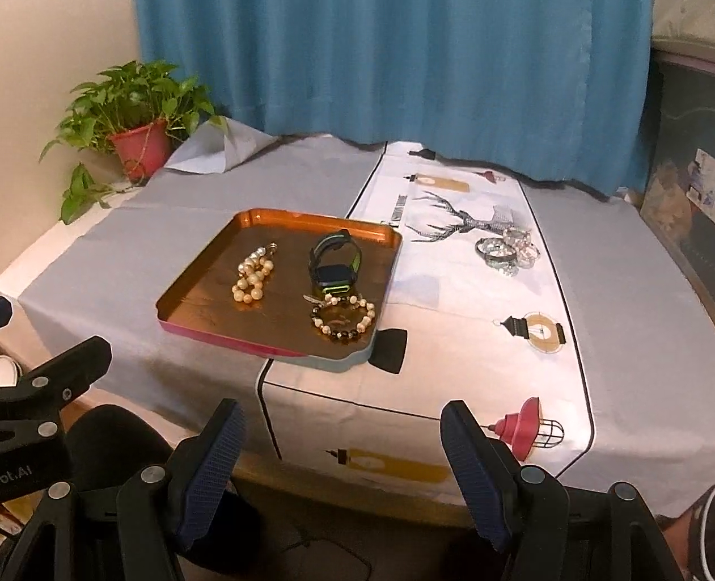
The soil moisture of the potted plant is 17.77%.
Q: How much distance separates the camera from the white printed runner at (476, 334)? A rough figure will do.
A: Roughly 358 mm from the viewpoint.
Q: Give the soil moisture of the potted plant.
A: The potted plant's soil moisture is 17.77%.
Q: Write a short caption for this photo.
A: A tabletop with jewellery and a watch, seen from just behind a black gripper.
Q: In three-dimensional space, how far apart are point (597, 327) and the white printed runner at (476, 334)? A rough figure will do.
A: Around 180 mm, point to point.
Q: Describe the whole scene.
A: A table with a grey and white printed covering holds a shiny orange-brown tray containing a dark watch and two beaded pieces of jewellery. More shiny silvery items lie on the cloth to the right, and a leafy green plant in a red pot stands at the back left. A blue curtain hangs behind the table, and black gripper parts show in the foreground.
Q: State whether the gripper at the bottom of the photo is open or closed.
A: The gripper is open, with its two jaws spread wide apart.
